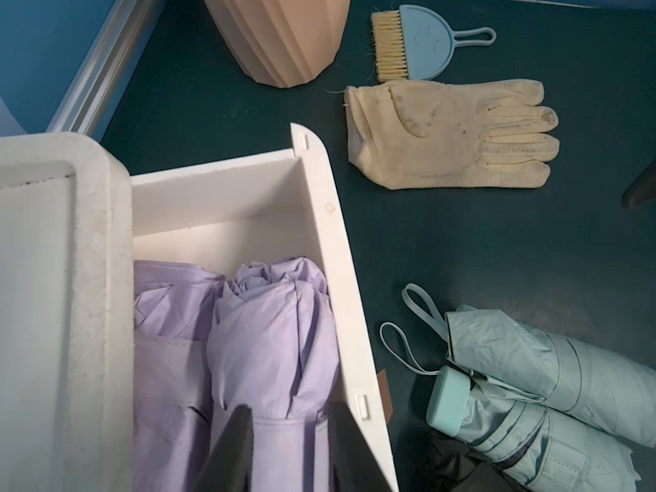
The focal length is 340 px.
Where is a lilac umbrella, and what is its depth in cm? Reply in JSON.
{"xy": [273, 353], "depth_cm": 15.2}
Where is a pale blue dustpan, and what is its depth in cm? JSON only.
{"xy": [431, 42], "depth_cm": 45.6}
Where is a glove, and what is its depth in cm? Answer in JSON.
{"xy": [434, 134], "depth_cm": 41.4}
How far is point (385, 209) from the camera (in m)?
0.396
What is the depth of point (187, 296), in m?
0.189
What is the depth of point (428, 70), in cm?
44.4
